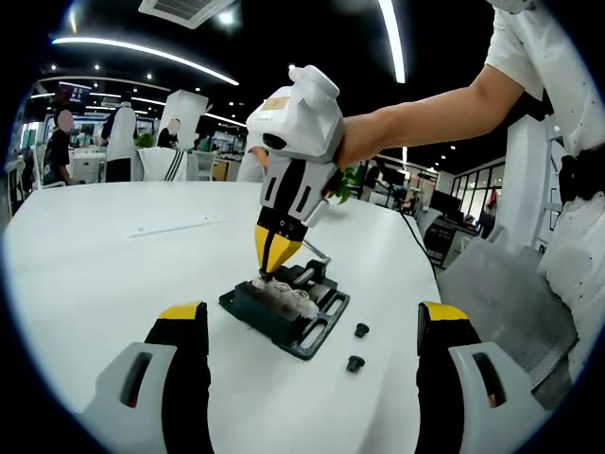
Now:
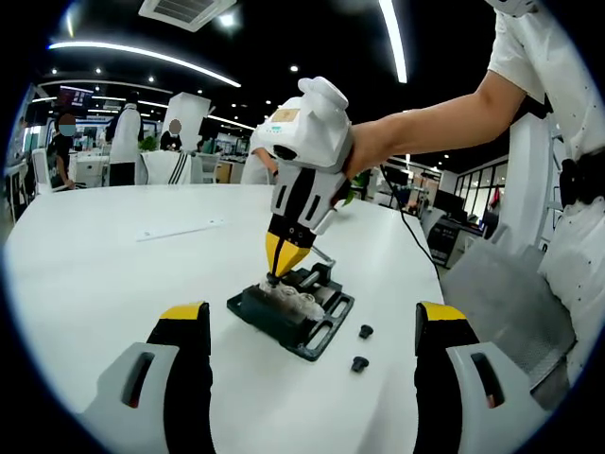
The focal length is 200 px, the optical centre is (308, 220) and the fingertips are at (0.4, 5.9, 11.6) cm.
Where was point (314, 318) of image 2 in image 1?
[308, 316]
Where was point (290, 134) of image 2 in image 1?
[280, 122]
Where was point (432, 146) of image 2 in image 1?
[424, 138]
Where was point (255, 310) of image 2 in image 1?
[247, 307]
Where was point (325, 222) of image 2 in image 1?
[317, 213]
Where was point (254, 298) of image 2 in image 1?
[246, 294]
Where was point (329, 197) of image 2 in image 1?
[320, 187]
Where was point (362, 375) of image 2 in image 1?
[358, 374]
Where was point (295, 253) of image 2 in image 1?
[286, 246]
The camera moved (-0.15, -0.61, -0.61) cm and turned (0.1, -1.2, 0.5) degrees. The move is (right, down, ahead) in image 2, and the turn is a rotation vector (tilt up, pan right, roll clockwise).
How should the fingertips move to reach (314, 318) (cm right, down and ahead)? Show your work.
In image 1: (308, 316)
Lens distortion: small
Without the rotation = (308, 316) rotated by (-0.1, 1.2, -0.5) degrees = (313, 316)
Parallax in y = 316 - 318 = -2 px, too small to triangulate
Estimated depth ≈ 21.6 cm
Right of the camera ≈ 0.7 cm
Down from the camera ≈ 11.6 cm
Offset = (right, down, depth) - fingertips = (0.7, 11.6, 21.6) - (0.4, 5.9, 11.6) = (0.3, 5.7, 10.0) cm
Would closing now pinch that exact spot? no
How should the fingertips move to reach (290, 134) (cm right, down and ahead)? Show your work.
In image 1: (280, 122)
Lens distortion: too large to triangulate
Estimated depth ≈ 14.4 cm
Right of the camera ≈ -1.4 cm
Down from the camera ≈ -6.6 cm
Offset = (right, down, depth) - fingertips = (-1.4, -6.6, 14.4) - (0.4, 5.9, 11.6) = (-1.8, -12.5, 2.8) cm
Would closing now pinch that exact spot? no
